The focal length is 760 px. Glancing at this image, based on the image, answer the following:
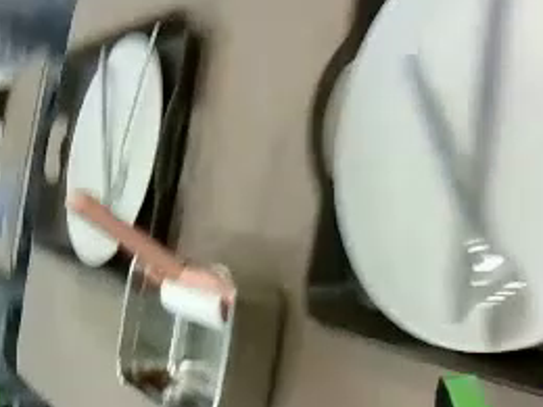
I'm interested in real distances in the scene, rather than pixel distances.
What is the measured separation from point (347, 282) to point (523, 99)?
17.9cm

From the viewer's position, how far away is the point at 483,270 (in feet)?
1.37

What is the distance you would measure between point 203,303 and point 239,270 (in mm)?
60

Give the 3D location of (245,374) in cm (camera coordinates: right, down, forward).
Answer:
(-1.8, 12.5, 54.3)

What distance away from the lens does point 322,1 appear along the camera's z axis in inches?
23.56

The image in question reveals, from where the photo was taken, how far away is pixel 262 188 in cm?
62.7

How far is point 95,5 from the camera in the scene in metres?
1.07

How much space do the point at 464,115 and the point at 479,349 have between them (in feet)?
0.47

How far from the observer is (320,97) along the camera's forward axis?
55.2 cm

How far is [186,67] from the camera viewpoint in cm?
74.5

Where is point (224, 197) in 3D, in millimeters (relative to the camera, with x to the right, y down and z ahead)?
(-42, -6, 676)

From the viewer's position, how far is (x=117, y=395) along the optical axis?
31.26 inches

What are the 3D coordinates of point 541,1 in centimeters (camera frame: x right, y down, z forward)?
(15.5, -11.5, 40.4)

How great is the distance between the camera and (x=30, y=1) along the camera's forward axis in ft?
8.50

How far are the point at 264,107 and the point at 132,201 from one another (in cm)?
22.5

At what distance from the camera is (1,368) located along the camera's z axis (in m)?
1.95
